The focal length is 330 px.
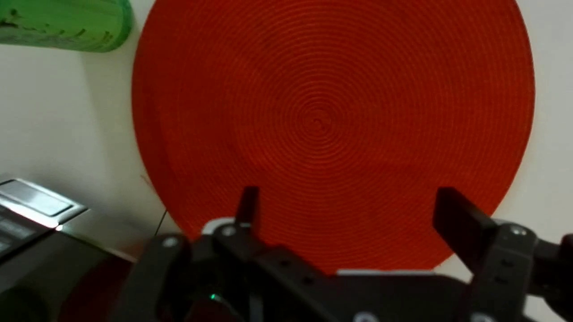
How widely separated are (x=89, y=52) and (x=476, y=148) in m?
0.378

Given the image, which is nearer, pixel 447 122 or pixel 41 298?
pixel 41 298

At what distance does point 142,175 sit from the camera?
348 millimetres

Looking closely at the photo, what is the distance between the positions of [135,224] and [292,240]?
175 millimetres

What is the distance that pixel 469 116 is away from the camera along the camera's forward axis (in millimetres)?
295

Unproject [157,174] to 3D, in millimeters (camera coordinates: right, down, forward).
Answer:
(-134, 14, 340)

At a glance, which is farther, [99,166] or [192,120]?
[99,166]

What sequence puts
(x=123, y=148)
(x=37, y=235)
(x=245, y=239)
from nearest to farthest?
(x=245, y=239)
(x=37, y=235)
(x=123, y=148)

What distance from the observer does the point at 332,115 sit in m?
0.310

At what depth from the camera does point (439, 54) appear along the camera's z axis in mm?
285

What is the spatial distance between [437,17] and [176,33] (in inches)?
9.11

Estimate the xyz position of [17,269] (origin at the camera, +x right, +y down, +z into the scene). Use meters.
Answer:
(-0.195, 0.078, 0.237)

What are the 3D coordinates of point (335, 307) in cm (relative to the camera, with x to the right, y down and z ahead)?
(1.1, 3.2, 7.3)

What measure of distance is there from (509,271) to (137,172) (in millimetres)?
339

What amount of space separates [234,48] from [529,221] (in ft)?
1.058

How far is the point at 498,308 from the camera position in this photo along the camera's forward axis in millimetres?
73

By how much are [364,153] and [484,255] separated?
22.3 centimetres

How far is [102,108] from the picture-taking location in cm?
33.3

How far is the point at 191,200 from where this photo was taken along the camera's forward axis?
344mm

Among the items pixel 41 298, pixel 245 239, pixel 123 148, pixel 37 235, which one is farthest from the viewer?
pixel 123 148

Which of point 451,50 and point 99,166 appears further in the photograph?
point 99,166

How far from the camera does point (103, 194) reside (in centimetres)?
35.8

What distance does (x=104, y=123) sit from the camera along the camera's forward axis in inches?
13.28
